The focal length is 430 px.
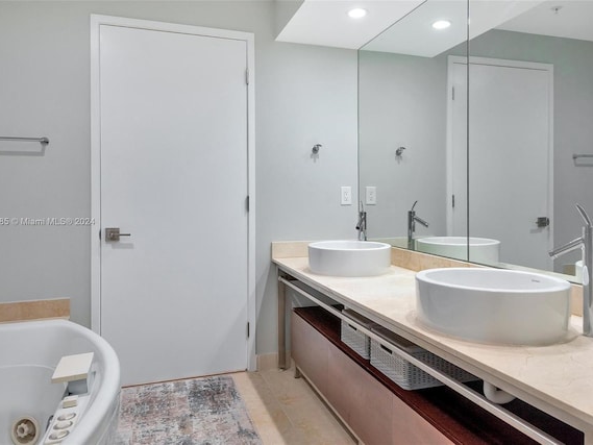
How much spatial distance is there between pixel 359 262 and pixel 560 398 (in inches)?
51.0

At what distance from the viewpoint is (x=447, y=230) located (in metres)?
2.06

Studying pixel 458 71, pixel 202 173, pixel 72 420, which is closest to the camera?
pixel 72 420

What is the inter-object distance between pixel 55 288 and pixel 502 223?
2.23 metres

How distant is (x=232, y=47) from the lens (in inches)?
101

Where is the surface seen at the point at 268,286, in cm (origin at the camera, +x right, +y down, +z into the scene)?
(-18, 40, 271)

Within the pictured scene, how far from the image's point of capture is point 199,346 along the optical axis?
2.54 metres

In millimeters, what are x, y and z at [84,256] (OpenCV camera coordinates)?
(-1160, 188, 2330)

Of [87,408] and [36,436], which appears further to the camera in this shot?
[36,436]

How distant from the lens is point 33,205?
2225mm

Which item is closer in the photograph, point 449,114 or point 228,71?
point 449,114

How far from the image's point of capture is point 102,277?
235 centimetres

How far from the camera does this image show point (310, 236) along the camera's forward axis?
278 centimetres

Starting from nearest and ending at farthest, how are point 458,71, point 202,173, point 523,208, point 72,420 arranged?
1. point 72,420
2. point 523,208
3. point 458,71
4. point 202,173

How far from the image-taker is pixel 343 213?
2.85 metres

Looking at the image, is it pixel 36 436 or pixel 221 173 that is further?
pixel 221 173

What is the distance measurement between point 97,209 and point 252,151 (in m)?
0.94

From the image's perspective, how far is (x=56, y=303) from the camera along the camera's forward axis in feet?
7.49

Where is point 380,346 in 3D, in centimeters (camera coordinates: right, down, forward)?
(32, 47, 162)

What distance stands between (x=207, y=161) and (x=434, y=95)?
51.4 inches

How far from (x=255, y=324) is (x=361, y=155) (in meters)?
1.30

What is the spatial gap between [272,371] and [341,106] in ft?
5.80

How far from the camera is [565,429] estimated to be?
3.65ft
